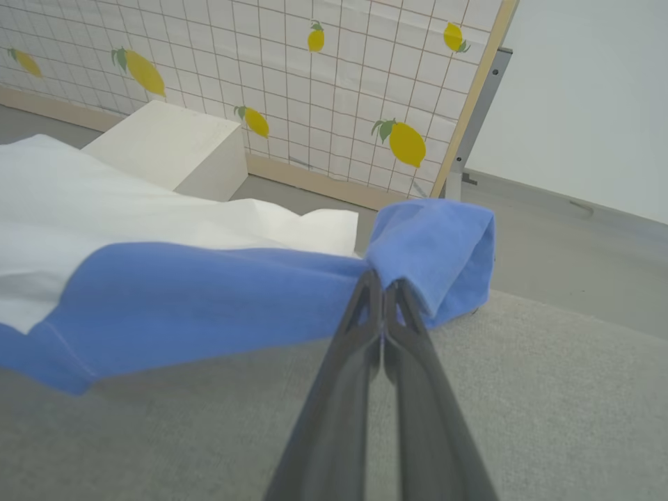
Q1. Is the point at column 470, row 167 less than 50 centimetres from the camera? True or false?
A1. false

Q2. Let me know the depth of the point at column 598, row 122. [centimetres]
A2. The camera is 67.4 centimetres from the point at column 598, row 122.

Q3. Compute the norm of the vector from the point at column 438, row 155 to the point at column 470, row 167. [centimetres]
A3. They're about 21.8 centimetres apart.

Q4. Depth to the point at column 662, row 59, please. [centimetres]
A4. 55.9 centimetres.

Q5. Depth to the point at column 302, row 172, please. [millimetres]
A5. It's roughly 836 millimetres from the lens.

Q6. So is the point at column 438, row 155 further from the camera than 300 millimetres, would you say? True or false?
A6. true

